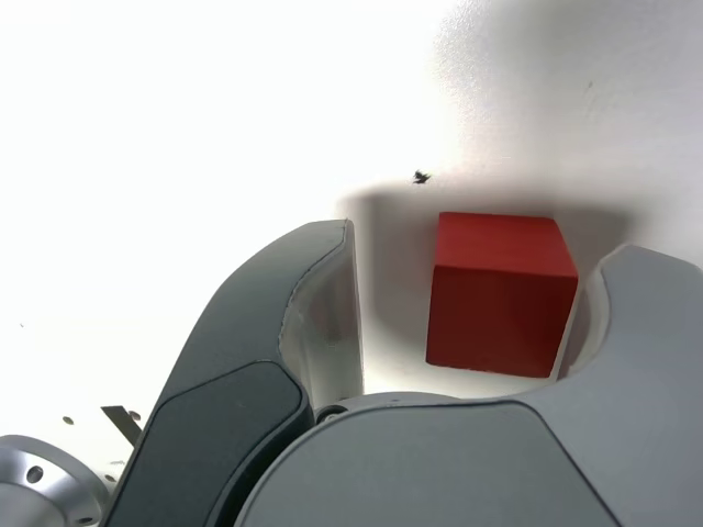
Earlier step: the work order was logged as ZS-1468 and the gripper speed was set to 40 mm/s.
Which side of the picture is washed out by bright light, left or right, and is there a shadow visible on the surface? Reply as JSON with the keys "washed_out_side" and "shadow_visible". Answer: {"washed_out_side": "left", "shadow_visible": true}
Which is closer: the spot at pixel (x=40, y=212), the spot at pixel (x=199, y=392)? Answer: The spot at pixel (x=199, y=392) is closest.
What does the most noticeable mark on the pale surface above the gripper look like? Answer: It is a small, black, jagged-edged speck.
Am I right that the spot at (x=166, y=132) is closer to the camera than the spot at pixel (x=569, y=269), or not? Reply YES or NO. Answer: NO
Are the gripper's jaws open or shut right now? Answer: Open
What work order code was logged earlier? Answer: ZS-1468
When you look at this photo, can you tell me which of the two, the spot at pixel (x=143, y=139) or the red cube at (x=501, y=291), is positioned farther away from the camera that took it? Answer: The spot at pixel (x=143, y=139) is the more distant one.
